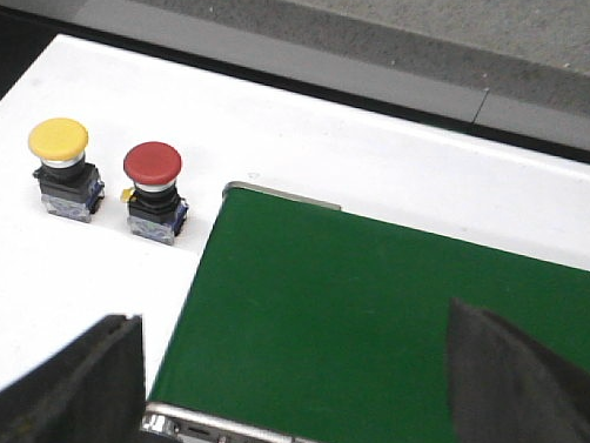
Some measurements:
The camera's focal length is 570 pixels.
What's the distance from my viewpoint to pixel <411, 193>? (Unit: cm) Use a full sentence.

Seen from the camera, pixel <411, 193> lies at a depth of 49.9 centimeters.

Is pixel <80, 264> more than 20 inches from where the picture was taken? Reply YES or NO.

NO

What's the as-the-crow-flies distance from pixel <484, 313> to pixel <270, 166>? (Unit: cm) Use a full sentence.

In the real scene, pixel <484, 313> and pixel <270, 166> are separated by 39.8 centimeters, point to point.

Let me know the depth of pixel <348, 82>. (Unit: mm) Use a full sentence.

From where the picture was taken, pixel <348, 82> is about 543 millimeters away.

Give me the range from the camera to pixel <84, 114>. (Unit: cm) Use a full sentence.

The camera is separated from pixel <84, 114> by 51.1 centimeters.

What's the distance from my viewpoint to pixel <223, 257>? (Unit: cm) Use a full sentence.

Pixel <223, 257> is at a depth of 35.6 centimeters.

